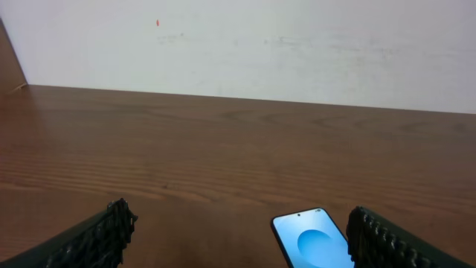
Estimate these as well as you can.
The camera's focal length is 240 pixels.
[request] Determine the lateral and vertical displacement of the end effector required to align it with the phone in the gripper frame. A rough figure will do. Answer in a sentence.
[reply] The offset is 3 inches right and 6 inches down.
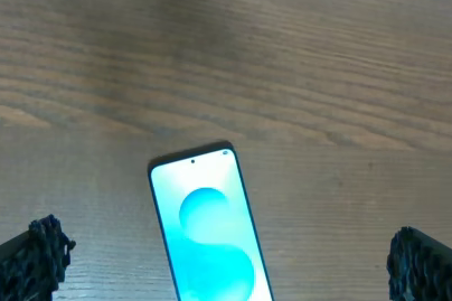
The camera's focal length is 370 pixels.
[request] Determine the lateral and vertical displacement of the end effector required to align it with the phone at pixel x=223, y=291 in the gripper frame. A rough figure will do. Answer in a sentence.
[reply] The offset is 0 inches left and 7 inches down.
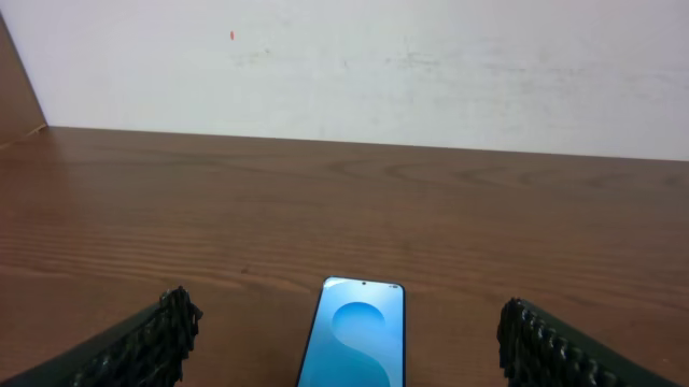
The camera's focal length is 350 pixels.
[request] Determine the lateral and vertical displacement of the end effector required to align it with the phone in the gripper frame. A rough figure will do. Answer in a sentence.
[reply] The offset is 0 inches right and 6 inches down.
